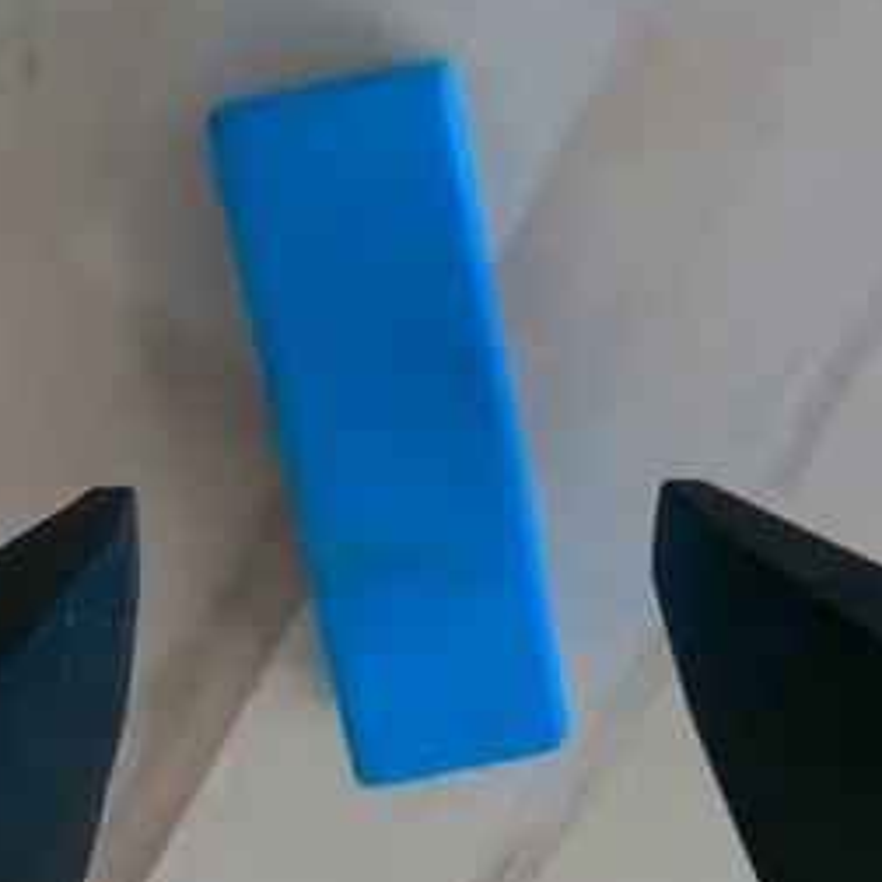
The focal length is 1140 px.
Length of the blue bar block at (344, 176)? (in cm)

Probably 7.5 cm.

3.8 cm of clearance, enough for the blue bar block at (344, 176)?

Yes

